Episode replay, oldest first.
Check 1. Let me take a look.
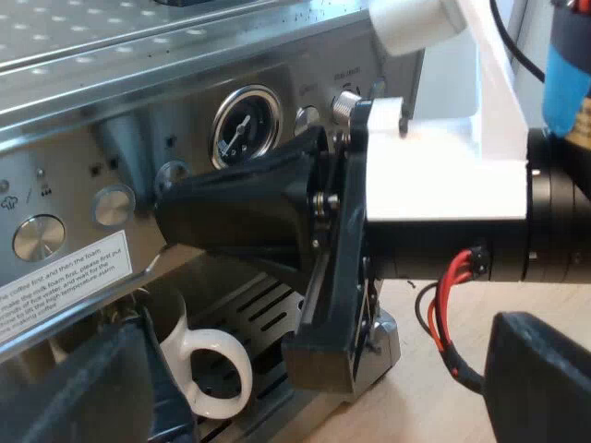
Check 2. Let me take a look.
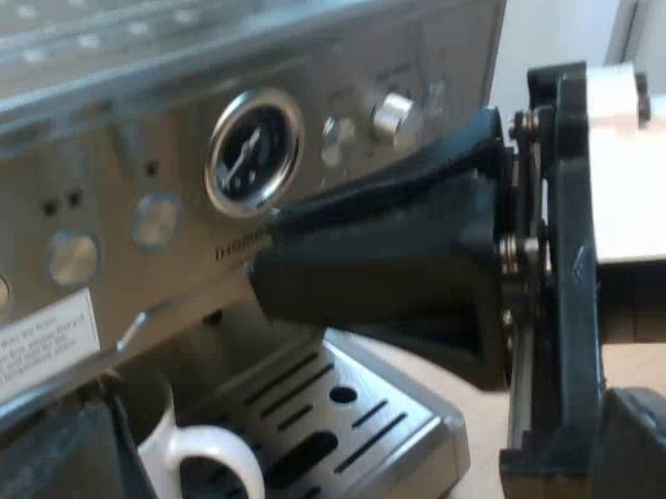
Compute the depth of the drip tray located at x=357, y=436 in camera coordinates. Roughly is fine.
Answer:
47 centimetres.
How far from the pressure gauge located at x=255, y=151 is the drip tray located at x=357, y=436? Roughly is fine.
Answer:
25 centimetres.
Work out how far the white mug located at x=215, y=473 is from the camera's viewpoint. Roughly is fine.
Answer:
44 centimetres.
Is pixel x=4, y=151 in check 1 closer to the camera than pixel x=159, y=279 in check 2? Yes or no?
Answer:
Yes.
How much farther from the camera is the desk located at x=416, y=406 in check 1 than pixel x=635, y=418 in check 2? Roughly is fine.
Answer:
38 centimetres.
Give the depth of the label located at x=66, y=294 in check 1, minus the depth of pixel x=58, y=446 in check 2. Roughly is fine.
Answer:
13 centimetres.
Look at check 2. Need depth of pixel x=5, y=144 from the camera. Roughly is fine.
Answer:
20 centimetres.
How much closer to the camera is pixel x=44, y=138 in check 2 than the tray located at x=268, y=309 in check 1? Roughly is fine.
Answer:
28 centimetres.
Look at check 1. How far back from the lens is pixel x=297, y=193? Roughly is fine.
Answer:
20 centimetres.
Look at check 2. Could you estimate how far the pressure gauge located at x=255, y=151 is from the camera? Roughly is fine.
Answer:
28 centimetres.
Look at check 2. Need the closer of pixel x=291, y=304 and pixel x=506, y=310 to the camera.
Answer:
Pixel x=506, y=310.
